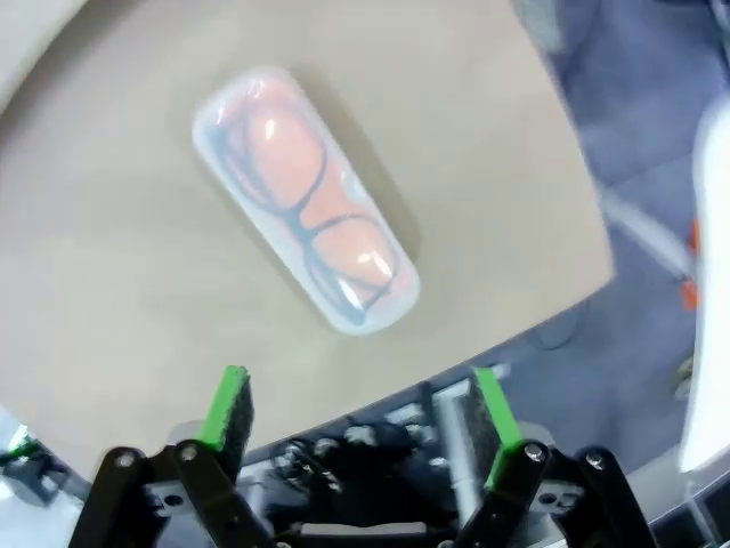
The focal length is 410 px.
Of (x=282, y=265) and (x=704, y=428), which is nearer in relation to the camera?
(x=282, y=265)

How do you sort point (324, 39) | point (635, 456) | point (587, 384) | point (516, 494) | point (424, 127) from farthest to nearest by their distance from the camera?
1. point (635, 456)
2. point (587, 384)
3. point (424, 127)
4. point (324, 39)
5. point (516, 494)

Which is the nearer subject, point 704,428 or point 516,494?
point 516,494

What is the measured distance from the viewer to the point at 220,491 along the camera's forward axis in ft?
0.263

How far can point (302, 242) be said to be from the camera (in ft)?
0.817

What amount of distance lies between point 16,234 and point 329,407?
0.290 metres

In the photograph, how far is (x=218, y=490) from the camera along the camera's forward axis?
80 mm

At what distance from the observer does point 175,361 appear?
0.970 feet

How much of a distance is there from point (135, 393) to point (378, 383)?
0.698 ft

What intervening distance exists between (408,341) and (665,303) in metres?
1.185

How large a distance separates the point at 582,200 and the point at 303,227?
0.180 metres

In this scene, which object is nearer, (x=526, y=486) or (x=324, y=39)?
(x=526, y=486)

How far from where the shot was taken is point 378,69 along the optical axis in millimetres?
201

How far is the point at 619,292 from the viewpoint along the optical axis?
3.392 feet

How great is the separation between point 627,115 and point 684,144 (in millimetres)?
233

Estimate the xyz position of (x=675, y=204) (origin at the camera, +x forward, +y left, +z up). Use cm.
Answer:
(92.1, -88.1, 21.8)

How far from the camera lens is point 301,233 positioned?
0.807ft

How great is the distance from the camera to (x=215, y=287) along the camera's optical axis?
0.264m

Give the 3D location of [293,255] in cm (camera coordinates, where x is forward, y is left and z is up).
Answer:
(25.2, 4.5, 1.6)

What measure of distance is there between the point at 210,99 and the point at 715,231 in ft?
1.288

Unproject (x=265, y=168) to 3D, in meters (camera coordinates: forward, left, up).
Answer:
(0.226, 0.058, 0.065)

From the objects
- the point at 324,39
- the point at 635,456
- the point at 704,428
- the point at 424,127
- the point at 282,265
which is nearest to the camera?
the point at 324,39

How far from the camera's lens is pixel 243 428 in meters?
0.121
